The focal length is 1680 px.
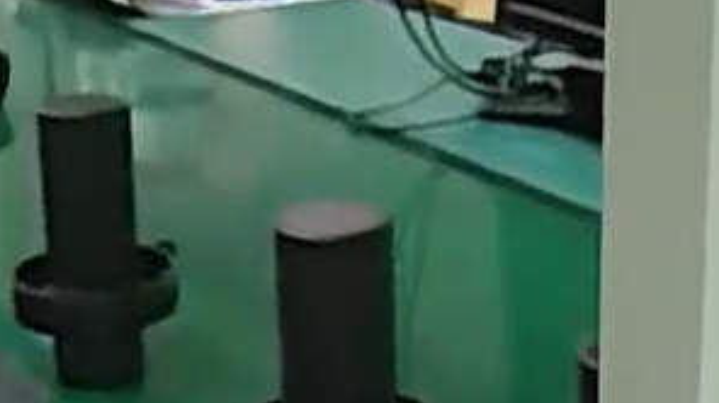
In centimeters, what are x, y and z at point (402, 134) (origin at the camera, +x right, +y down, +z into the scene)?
(3.8, -6.0, 151.6)

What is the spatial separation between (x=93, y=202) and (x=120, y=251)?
3.5 cm

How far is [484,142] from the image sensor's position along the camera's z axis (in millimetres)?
1508

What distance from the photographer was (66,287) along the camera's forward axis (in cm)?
97.5

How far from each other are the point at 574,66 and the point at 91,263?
0.728 meters

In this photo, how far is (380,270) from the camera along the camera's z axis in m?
0.756

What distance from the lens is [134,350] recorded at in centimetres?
96.7

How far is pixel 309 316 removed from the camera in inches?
30.68

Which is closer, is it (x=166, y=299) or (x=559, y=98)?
(x=166, y=299)

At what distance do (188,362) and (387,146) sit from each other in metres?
0.530

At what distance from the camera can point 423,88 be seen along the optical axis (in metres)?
1.606

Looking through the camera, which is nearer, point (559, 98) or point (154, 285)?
point (154, 285)

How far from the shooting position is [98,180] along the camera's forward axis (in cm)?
97.9

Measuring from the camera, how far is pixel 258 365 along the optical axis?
3.560 ft

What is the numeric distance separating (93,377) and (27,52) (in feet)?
4.312

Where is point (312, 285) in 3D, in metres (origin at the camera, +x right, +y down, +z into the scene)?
(-0.021, 0.038, 0.766)

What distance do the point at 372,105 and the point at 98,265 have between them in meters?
0.645

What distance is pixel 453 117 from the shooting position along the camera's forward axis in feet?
5.185

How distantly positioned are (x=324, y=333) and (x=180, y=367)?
307 millimetres

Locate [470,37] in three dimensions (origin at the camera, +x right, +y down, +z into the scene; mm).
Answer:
(126, -187, 1909)
